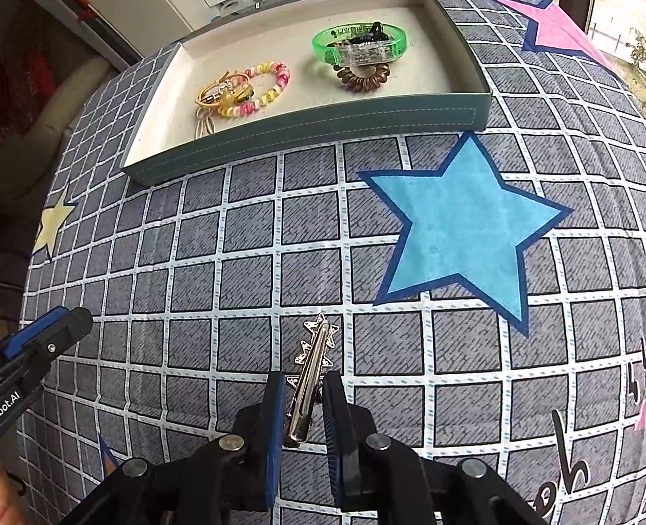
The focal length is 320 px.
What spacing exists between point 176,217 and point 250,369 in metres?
0.136

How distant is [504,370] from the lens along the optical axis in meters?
0.138

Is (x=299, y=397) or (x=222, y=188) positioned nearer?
(x=299, y=397)

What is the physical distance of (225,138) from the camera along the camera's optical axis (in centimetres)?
20.3

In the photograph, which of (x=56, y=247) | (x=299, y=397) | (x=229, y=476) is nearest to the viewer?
(x=229, y=476)

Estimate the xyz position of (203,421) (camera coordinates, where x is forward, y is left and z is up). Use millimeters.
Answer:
(171, 75, -99)

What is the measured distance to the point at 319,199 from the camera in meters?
0.199

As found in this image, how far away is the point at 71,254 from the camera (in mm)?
271

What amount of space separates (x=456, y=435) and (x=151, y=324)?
0.214 metres

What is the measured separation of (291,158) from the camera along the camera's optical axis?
21.7cm

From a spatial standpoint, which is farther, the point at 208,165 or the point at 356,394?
the point at 208,165

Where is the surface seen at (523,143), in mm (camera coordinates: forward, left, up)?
(174, -137, 85)

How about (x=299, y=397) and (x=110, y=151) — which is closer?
(x=299, y=397)

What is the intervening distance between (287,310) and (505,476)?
158 millimetres

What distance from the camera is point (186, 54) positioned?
1.005 feet

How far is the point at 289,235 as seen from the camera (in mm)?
197

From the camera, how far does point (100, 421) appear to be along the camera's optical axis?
19.2 cm

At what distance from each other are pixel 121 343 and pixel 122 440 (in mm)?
80

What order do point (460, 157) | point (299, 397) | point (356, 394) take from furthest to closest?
point (460, 157) → point (356, 394) → point (299, 397)

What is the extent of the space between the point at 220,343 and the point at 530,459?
19.8 cm

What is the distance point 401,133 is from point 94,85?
130.0 cm

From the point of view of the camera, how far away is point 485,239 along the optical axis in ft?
0.536

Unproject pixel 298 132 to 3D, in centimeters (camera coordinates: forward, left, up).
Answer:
(20.2, 1.5, 8.9)
